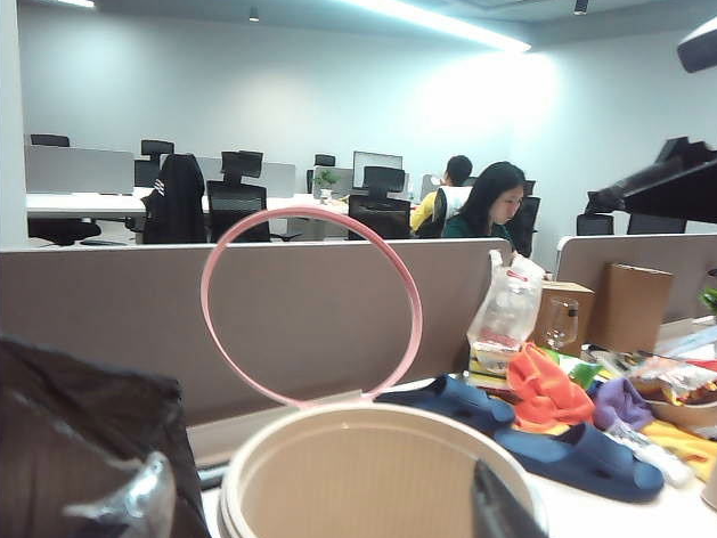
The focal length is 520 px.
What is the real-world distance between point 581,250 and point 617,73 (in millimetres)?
4435

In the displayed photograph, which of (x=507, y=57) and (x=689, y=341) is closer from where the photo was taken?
(x=689, y=341)

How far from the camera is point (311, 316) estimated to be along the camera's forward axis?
94.0cm

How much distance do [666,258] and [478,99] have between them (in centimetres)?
506.5

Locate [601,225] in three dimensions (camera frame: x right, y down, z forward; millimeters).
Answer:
(1690, -306, 3585)

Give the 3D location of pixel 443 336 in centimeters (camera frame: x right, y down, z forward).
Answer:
(19.1, 15.2, 115.2)

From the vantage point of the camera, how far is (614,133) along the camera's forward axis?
4919 mm

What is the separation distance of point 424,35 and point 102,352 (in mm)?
6326

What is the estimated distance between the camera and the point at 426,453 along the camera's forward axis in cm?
50.1

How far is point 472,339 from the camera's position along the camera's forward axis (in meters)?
1.13

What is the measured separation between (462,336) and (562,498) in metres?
0.44

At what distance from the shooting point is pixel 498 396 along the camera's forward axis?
1065mm

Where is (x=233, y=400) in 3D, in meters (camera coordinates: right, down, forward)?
(-0.216, 0.227, 0.898)

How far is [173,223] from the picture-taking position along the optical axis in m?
2.93

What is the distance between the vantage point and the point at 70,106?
5114mm

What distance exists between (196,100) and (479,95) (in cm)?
326.7

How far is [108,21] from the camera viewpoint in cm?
517.5

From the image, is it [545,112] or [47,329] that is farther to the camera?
[545,112]

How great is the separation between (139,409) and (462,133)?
6296mm

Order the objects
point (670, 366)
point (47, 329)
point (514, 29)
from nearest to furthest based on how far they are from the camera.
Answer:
point (47, 329), point (670, 366), point (514, 29)

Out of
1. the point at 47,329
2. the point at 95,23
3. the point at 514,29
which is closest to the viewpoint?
the point at 47,329

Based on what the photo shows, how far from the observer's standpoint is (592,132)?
513.5 centimetres

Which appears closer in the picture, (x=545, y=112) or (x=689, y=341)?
(x=689, y=341)
